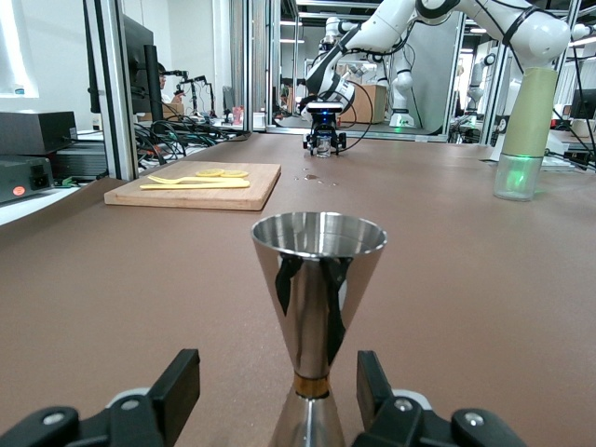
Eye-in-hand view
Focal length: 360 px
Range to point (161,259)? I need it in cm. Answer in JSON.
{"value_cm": 37}

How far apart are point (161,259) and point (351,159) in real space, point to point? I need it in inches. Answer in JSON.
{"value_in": 33}

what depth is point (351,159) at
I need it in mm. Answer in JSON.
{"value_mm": 1107}

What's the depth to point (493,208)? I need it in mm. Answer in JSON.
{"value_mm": 621}

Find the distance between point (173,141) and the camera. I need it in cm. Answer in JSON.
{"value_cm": 125}

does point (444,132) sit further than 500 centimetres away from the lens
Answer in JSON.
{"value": false}

